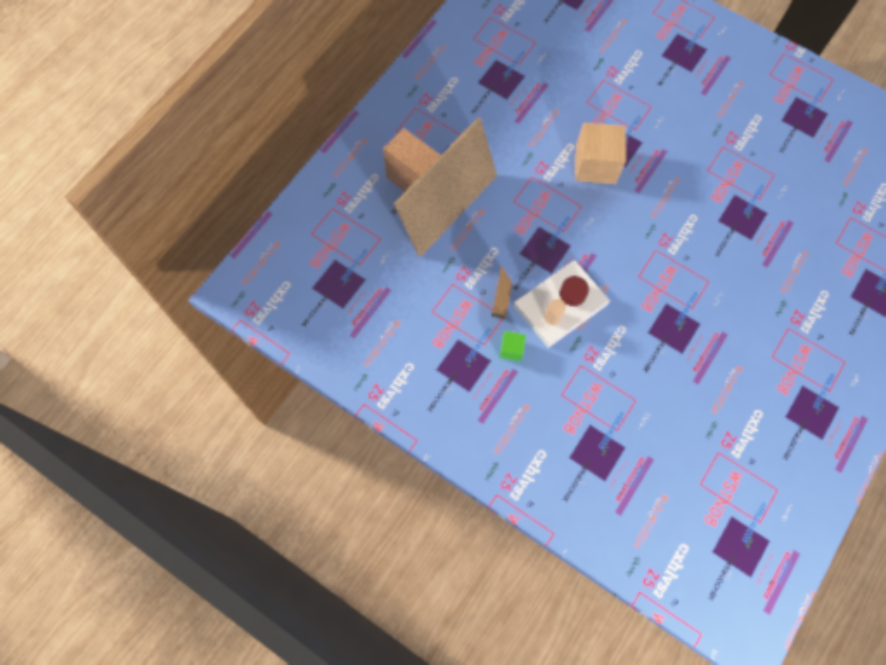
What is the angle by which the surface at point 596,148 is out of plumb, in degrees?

90

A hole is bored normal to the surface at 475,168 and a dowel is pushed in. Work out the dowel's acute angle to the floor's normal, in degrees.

69

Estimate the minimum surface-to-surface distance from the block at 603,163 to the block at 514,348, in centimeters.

25.9

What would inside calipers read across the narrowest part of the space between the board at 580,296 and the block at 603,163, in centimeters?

13.3

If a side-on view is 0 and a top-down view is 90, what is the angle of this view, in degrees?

70

